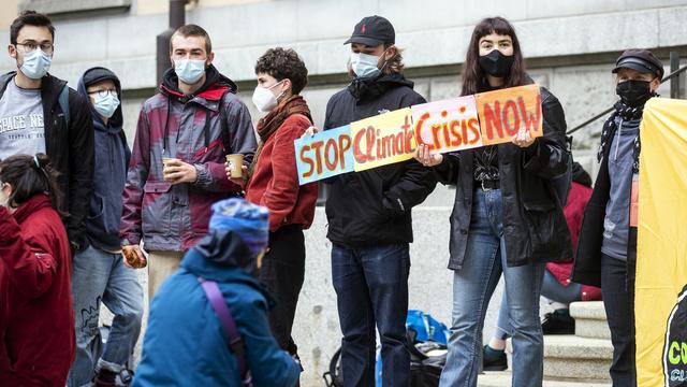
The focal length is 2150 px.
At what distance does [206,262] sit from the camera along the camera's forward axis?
796 cm

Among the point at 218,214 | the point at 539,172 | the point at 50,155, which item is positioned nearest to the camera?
the point at 218,214

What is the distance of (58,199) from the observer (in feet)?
38.1

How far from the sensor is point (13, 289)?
10.8 metres

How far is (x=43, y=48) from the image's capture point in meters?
12.5

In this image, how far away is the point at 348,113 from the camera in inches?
460

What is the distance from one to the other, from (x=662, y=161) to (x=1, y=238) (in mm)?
3233

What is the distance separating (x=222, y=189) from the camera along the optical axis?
11.7 meters

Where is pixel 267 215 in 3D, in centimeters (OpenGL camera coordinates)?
(-29, -8, -814)

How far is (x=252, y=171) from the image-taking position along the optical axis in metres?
11.7

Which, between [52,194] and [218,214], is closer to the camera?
[218,214]

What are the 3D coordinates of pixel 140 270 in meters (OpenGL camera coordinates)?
(-1.69, -0.64, -17.88)

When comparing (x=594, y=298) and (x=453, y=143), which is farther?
(x=594, y=298)

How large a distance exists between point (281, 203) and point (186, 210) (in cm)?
66

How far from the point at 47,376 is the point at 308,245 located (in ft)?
20.3

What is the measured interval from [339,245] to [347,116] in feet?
2.35

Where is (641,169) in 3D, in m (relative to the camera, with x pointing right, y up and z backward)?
(1.47, 0.12, -10.65)

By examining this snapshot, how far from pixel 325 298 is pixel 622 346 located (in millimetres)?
6073

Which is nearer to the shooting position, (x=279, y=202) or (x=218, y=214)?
(x=218, y=214)

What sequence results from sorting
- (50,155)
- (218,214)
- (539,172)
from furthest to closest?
(50,155) > (539,172) > (218,214)

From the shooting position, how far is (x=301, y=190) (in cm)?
1165

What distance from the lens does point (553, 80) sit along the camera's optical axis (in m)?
16.4

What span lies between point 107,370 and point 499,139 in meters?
3.96
